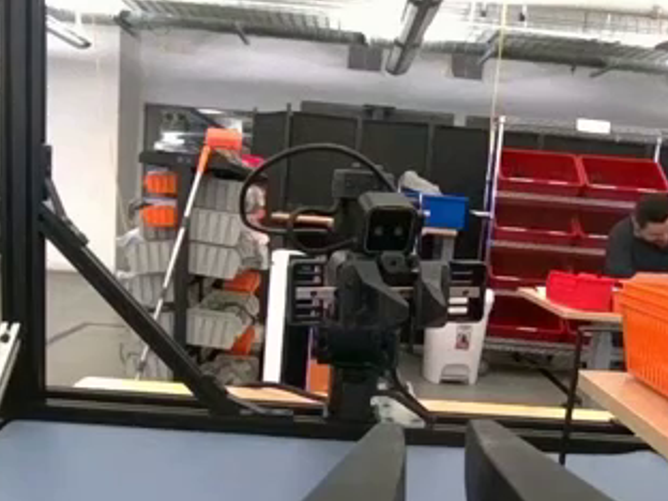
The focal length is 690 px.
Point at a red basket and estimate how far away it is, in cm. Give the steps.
Pixel: (536, 172)
Edges: (499, 169), (580, 176)
Size in the image = sqrt((580 - 499)**2 + (176 - 169)**2) = 81 px
Physical size ~ 45.5 cm
Distance = focal length * physical size / size in the image = 690 * 45.5 / 81 = 387.6 cm
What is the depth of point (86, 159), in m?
4.92
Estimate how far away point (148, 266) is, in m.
2.58
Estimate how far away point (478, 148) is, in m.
4.06
